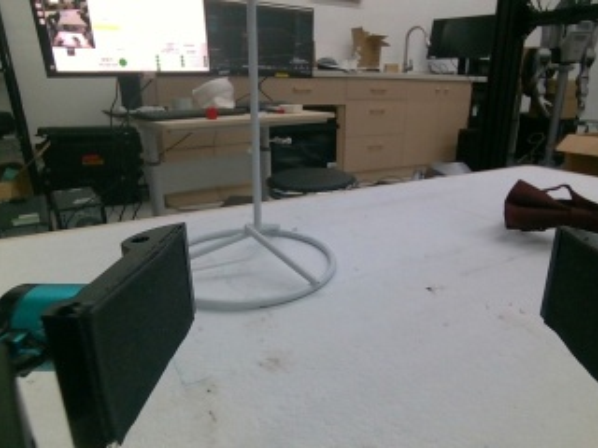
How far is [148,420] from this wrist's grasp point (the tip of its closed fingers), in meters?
0.128

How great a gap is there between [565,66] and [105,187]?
3195 millimetres

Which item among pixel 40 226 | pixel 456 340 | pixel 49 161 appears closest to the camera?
pixel 456 340

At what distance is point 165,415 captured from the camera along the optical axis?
0.179 meters

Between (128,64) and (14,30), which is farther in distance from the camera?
(14,30)

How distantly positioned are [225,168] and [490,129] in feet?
3.997

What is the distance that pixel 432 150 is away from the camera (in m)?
3.288

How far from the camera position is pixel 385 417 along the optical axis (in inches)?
6.81

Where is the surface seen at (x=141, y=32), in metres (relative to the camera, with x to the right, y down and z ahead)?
(-0.588, -0.718, 1.557)

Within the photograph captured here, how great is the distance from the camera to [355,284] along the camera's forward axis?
0.287m

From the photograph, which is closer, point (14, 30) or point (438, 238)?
point (438, 238)

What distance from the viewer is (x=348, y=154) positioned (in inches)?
117.23

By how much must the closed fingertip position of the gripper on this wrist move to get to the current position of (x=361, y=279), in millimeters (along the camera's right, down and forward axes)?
(29, 33, 182)

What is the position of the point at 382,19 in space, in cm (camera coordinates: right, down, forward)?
(67.2, -164.7, 321.3)

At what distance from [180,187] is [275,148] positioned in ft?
3.423

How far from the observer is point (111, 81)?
2.744 m

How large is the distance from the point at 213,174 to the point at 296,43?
74.0 cm

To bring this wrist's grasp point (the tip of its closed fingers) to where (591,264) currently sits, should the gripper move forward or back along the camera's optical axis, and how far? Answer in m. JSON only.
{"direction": "back", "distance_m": 0.035}

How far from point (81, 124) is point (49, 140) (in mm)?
403

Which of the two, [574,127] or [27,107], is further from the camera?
[574,127]

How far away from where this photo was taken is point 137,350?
7.0 centimetres

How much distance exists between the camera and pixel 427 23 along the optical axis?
132.59 inches

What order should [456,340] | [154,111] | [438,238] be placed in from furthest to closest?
[154,111] > [438,238] > [456,340]

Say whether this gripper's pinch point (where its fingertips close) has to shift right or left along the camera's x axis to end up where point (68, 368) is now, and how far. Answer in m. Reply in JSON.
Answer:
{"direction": "left", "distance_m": 0.050}

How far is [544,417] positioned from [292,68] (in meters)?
1.999

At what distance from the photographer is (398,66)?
3296mm

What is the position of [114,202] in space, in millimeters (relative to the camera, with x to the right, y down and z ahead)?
(-1159, -136, 2649)
